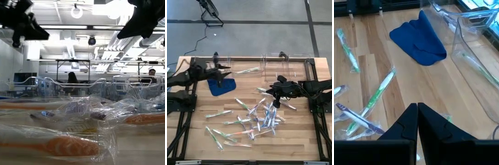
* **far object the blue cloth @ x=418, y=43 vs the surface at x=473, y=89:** The blue cloth @ x=418, y=43.
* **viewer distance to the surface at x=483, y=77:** 39.0 cm.
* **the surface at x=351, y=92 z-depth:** 32.7 cm.
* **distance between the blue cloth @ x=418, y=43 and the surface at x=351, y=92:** 23.8 cm.
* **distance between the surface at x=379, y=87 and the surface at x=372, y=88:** 1.7 cm.
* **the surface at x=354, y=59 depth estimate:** 38.1 cm.
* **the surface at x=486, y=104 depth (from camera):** 34.2 cm.
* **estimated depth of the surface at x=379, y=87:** 33.6 cm.
